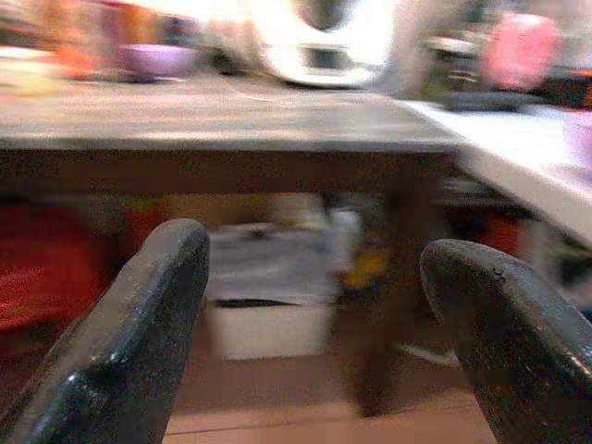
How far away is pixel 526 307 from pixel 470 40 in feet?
3.290

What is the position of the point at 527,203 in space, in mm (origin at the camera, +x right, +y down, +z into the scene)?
(269, -21, 441)

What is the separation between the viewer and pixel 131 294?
65mm

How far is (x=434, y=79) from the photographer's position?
101.0cm

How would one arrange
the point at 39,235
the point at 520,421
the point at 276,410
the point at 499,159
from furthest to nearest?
the point at 276,410
the point at 39,235
the point at 499,159
the point at 520,421

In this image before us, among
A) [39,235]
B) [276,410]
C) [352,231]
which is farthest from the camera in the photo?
[352,231]

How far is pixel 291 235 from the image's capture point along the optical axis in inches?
43.29

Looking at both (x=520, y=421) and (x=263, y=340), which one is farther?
(x=263, y=340)

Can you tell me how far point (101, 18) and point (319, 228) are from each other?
780 mm

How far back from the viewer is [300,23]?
33.60 inches

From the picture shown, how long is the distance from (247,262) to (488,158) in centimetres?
63.6

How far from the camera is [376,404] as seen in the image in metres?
0.890

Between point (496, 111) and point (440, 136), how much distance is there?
33.8 centimetres

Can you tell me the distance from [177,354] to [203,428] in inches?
36.24

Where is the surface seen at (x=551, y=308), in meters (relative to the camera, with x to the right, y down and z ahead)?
(0.043, 0.015, 0.064)

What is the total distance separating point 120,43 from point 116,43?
0.035 ft

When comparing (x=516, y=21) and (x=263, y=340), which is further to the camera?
(x=263, y=340)

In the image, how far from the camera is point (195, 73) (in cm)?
94.8

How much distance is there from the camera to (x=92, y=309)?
2.56 inches

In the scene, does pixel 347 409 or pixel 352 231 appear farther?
pixel 352 231

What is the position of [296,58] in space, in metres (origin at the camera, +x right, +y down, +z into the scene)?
(-0.006, -0.360, 0.834)

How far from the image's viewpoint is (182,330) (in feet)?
0.262

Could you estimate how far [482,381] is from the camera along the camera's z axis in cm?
7.8
